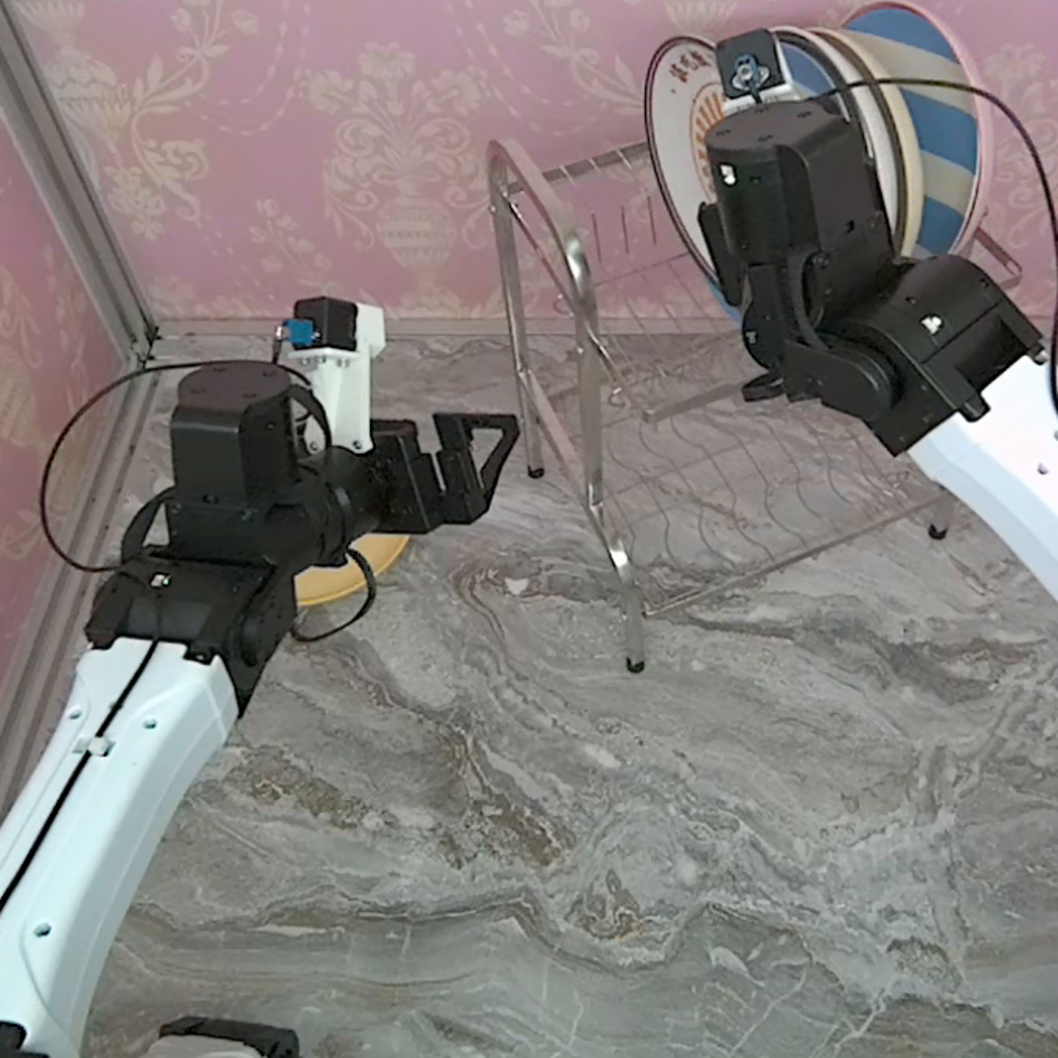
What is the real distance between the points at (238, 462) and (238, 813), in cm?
44.8
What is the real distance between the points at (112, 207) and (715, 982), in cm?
91.1
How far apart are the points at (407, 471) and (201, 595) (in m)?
0.15
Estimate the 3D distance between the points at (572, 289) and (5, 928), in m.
0.45
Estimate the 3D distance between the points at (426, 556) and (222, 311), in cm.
42.0
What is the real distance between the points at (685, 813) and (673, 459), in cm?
31.6
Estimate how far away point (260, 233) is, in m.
1.19
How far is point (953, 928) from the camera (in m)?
0.85
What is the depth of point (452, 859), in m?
0.88
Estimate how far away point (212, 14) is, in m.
1.00
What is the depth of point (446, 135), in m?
1.09
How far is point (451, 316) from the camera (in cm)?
128.2
